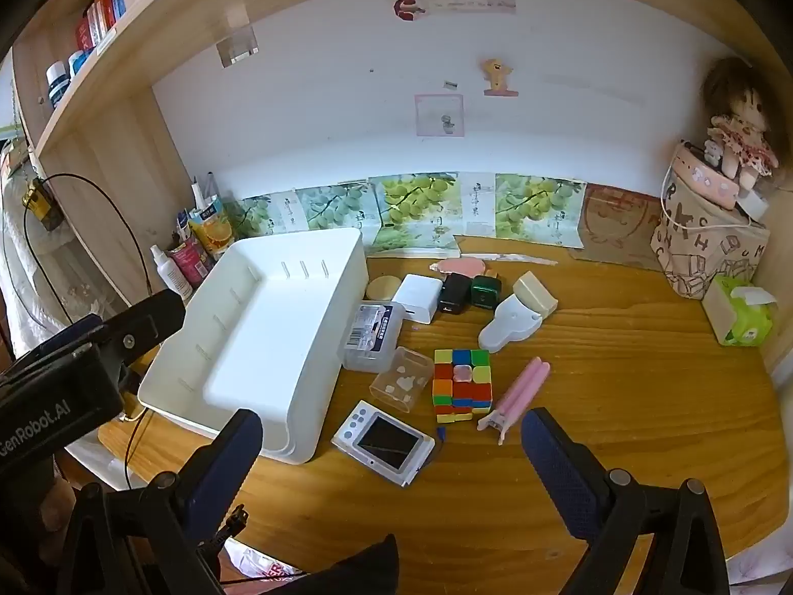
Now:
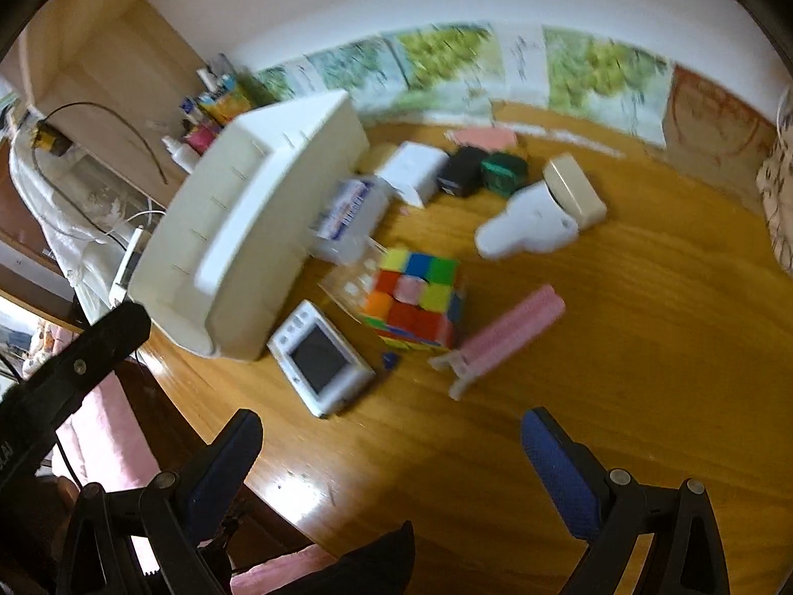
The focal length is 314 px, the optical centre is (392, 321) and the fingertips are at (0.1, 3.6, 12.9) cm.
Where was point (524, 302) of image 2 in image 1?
[525, 371]
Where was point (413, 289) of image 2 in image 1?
[465, 372]
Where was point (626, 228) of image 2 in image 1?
[570, 311]
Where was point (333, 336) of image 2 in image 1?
[397, 422]
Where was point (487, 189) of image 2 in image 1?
[473, 305]
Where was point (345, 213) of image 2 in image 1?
[376, 330]
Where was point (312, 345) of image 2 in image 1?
[379, 432]
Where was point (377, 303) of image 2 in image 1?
[442, 386]
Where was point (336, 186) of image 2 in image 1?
[358, 309]
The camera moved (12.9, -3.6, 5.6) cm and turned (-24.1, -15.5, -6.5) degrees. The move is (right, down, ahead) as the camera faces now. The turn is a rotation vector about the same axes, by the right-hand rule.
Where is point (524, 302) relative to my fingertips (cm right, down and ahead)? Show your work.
Same point in image 1: (525, 371)
Lens distortion: small
Corrected for the turn = (525, 371) rotated by (24.1, 15.5, 6.5) degrees = (645, 257)
Shift in x = 645 - 524 = 121 px
Pixels from centre = 645 - 392 = 253 px
Depth = (focal length * move right - pixels from centre * move ahead) / shift = (314 * 12.9 - 253 * 5.6) / 121 = (4050.6 - 1416.8) / 121 = 2633.8 / 121 = 21.8 cm
Right of the camera: about 9.8 cm
Down from the camera: about -1.3 cm
Offset = (right, down, depth) - fingertips = (9.8, -1.3, 21.8) - (0.1, 3.6, 12.9) = (9.7, -4.9, 8.9) cm
Between the fingers? no
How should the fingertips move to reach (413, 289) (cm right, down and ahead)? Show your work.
Same point in image 1: (465, 372)
Lens distortion: small
Corrected for the turn = (465, 372) rotated by (24.1, 15.5, 6.5) degrees = (567, 250)
Shift in x = 567 - 413 = 154 px
Pixels from centre = 567 - 392 = 175 px
Depth = (focal length * move right - pixels from centre * move ahead) / shift = (314 * 12.9 - 175 * 5.6) / 154 = (4050.6 - 980) / 154 = 3070.6 / 154 = 19.9 cm
Right of the camera = (x - centre x) * depth / focal length = (413 - 392) * 19.9 / 314 = 1.3 cm
Down from the camera = (y - centre y) * depth / focal length = (289 - 321) * 19.9 / 314 = -2.0 cm
Offset = (right, down, depth) - fingertips = (1.3, -2.0, 19.9) - (0.1, 3.6, 12.9) = (1.2, -5.6, 7.0) cm
Between the fingers? no
